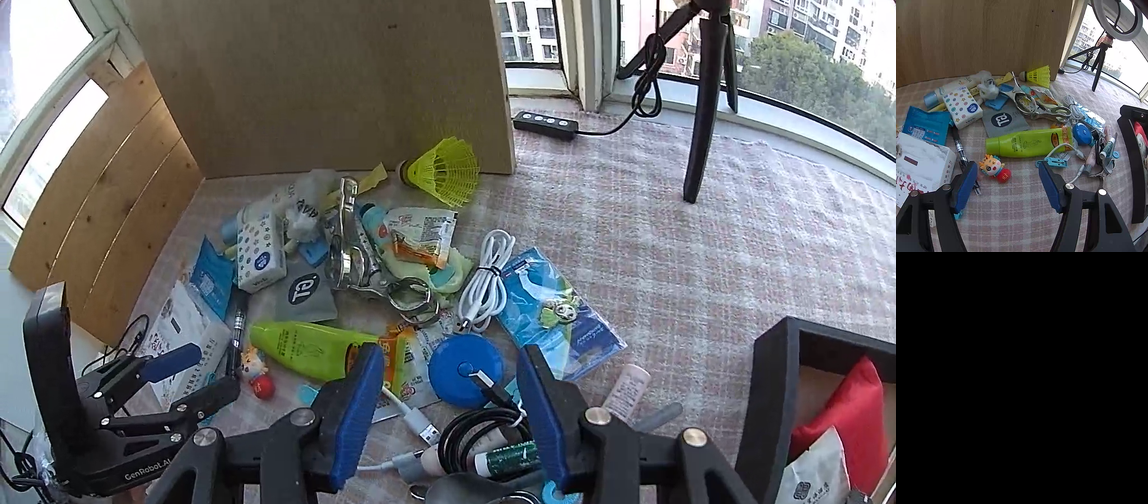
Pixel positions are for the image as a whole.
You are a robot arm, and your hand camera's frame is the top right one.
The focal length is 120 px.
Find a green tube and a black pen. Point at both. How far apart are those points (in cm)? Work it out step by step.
Green tube: at (1027, 142), depth ≈ 18.4 cm
Black pen: at (959, 146), depth ≈ 17.7 cm
Difference across the image ≈ 10.7 cm
Depth difference = 18.4 - 17.7 = 0.7 cm
Distance = √(difference across the image² + depth difference²) = √(10.7² + 0.7²) = 10.7 cm
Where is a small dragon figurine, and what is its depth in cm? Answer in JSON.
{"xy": [994, 168], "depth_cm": 15.7}
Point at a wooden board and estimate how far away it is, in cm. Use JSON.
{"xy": [971, 38], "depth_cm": 20.5}
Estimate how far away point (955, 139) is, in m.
0.18
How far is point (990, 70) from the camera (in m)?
0.28
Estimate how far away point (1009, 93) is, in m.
0.22
